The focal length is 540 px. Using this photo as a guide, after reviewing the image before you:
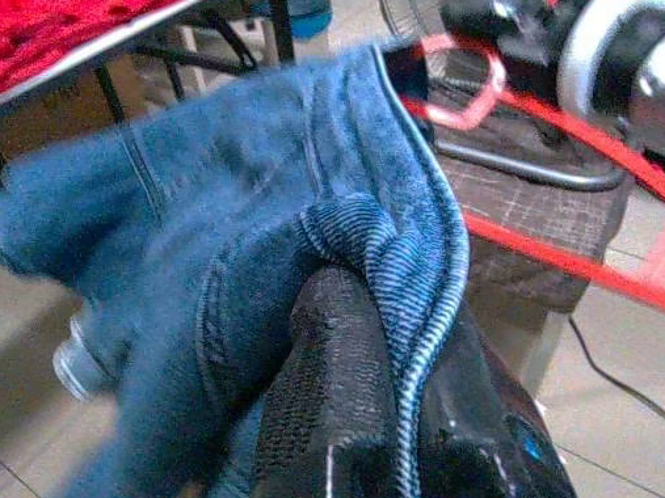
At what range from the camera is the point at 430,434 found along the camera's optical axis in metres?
0.059

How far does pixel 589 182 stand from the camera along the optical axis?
0.804 meters

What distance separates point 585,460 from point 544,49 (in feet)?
2.849

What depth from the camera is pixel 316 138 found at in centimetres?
14.2

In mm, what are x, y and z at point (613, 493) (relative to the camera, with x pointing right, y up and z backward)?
(457, -398, -866)

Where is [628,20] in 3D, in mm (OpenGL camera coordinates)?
(126, 97, -224)

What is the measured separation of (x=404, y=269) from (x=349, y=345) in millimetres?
15

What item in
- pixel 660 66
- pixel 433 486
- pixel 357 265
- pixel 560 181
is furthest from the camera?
pixel 560 181

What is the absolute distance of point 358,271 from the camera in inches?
3.21

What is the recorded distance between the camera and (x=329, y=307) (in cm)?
7.1

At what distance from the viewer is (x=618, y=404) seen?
97.1 centimetres

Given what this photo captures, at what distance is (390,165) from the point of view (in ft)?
0.363

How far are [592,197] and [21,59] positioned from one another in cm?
76.9

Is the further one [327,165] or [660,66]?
[660,66]

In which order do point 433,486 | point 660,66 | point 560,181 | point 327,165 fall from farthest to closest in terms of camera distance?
point 560,181
point 660,66
point 327,165
point 433,486

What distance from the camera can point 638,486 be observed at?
0.872 meters

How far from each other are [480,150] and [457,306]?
84.0cm

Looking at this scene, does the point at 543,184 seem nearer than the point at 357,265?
No

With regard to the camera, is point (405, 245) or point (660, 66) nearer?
point (405, 245)

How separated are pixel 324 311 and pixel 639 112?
205 millimetres

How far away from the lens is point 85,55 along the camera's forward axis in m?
0.584

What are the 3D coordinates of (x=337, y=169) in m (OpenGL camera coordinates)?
(0.001, 0.019, -0.130)

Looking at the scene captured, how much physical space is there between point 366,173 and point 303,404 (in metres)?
0.069
